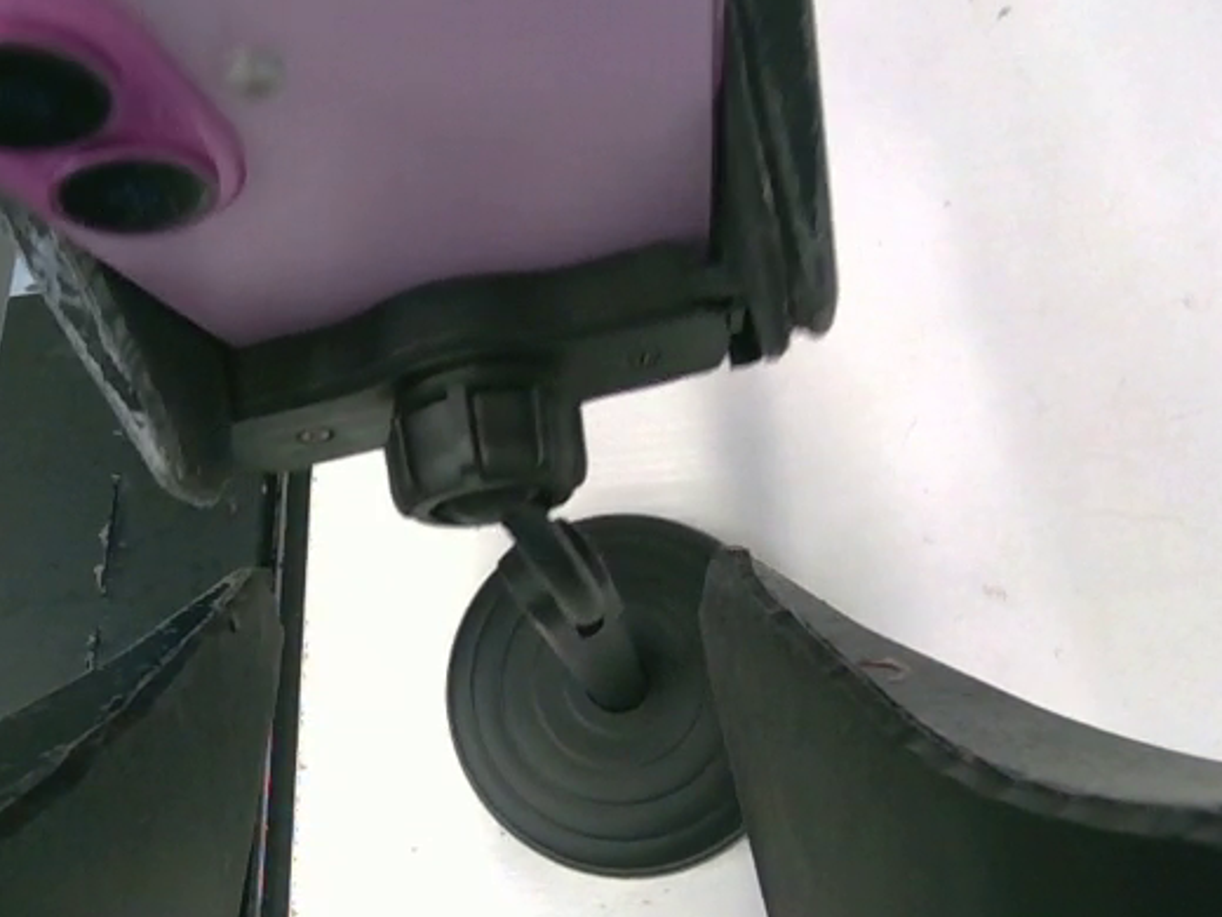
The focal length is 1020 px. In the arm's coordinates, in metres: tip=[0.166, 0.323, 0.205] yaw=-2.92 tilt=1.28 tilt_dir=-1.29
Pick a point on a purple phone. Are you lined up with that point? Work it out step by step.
Purple phone: at (334, 95)
Spot straight below the gripper: (615, 738)
Offset right in the picture ≈ 0.000 m
Offset up in the picture ≈ 0.030 m
Picture right, in the arm's axes = (cos(yaw), sin(yaw)) = (cos(-2.92), sin(-2.92)) = (-0.976, -0.220)
Picture up, in the arm's axes = (-sin(yaw), cos(yaw)) = (0.220, -0.976)
Move = offset right × picture right + offset up × picture up = 0.000 × (-0.976, -0.220) + 0.030 × (0.220, -0.976) = (0.007, -0.029) m
Target = tip + move = (0.166, 0.323) + (0.007, -0.029) = (0.173, 0.294) m
Distance to move = √(0.007² + (-0.029)²) = 0.030 m
Lined up (within 0.02 m)? 0.030 ≥ 0.02, so no
